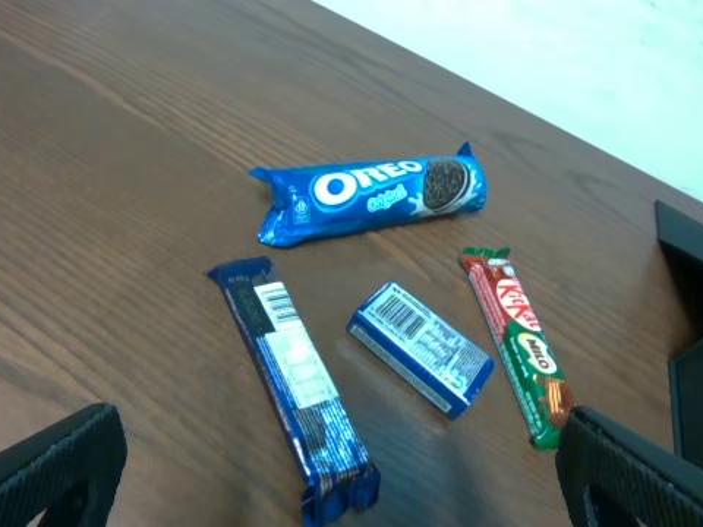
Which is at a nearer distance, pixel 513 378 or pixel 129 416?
pixel 129 416

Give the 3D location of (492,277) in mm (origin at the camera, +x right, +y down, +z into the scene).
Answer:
(94, 9, 320)

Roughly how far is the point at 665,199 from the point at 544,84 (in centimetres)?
18.9

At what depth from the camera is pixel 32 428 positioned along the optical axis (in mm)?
193

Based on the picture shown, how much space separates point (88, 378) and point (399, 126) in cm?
34.2

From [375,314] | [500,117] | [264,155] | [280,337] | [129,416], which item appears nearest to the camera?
[129,416]

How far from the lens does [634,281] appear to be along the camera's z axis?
402 millimetres

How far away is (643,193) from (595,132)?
100 mm

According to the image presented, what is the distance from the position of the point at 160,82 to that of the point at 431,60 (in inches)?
13.39

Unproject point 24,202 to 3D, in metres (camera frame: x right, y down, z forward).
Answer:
(-0.187, -0.035, 0.263)

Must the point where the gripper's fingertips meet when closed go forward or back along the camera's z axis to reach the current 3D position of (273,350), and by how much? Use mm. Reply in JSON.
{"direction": "forward", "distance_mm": 135}

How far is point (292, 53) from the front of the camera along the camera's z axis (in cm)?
48.2

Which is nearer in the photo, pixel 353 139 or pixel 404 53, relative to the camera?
pixel 353 139

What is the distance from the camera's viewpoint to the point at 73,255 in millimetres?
252

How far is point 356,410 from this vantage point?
0.245m

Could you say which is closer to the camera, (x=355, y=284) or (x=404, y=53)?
(x=355, y=284)

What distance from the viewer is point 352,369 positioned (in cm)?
26.0

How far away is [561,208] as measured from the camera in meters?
0.445

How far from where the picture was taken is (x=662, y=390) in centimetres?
32.7

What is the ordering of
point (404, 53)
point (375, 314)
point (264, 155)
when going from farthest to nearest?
point (404, 53) > point (264, 155) > point (375, 314)

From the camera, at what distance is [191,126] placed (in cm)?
35.4

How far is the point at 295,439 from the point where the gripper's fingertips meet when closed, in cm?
12.2

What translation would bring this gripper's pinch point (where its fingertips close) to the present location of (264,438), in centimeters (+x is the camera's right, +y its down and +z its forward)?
(-3.7, 4.8, 12.6)

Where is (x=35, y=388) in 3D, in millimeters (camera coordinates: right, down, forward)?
(-139, 55, 203)

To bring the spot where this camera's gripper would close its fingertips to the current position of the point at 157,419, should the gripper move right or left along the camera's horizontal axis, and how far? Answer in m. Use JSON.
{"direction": "left", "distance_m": 0.084}

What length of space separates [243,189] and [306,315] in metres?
0.108

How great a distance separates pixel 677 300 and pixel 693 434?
151 millimetres
